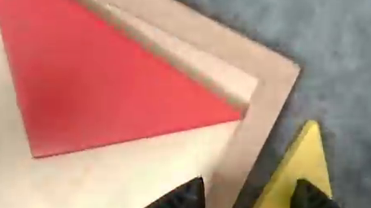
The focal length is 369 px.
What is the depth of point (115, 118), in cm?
12.2
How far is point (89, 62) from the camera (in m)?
0.119
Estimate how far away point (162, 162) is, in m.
0.129
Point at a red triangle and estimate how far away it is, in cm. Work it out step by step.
Pixel: (103, 90)
Edges: (30, 147), (112, 26)
Span in pixels = sqrt((112 - 30)**2 + (147 - 26)**2) = 146 px
Real span ~ 4.7 cm
Depth = focal length * real span / span in pixels = 369 * 4.7 / 146 = 11.9 cm
